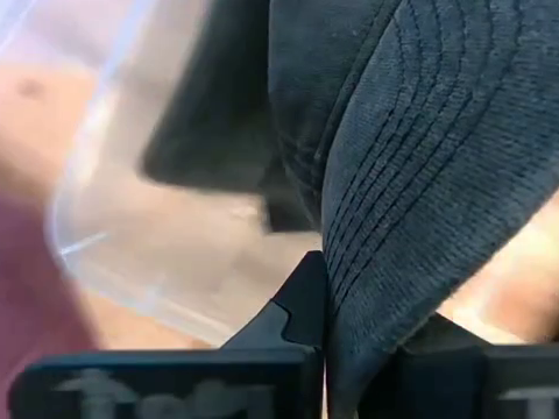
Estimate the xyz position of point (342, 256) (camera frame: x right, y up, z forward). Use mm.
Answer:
(15, -11, 86)

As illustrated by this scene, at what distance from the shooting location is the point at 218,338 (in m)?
0.327

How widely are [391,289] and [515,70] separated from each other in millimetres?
45

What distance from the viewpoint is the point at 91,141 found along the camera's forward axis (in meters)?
0.305

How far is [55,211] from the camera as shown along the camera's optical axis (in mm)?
312

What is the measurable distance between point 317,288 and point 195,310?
0.266 metres

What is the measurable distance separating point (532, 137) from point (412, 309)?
0.035 meters

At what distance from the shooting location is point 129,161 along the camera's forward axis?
30.7 centimetres

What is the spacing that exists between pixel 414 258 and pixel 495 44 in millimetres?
42

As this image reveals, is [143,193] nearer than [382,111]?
No

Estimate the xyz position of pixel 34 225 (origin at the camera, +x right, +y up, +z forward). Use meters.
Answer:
(-0.196, -0.013, 0.314)

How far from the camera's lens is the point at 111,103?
0.301m

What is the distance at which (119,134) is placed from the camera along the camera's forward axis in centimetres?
30.4

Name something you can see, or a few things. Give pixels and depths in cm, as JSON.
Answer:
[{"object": "dark grey hat", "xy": [455, 115], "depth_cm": 7.0}]

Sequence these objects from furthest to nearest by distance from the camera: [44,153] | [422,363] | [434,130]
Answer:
[44,153] > [434,130] > [422,363]

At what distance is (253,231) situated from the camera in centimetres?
31.5

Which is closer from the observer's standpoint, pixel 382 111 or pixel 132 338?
pixel 382 111

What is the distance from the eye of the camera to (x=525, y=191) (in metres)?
0.057
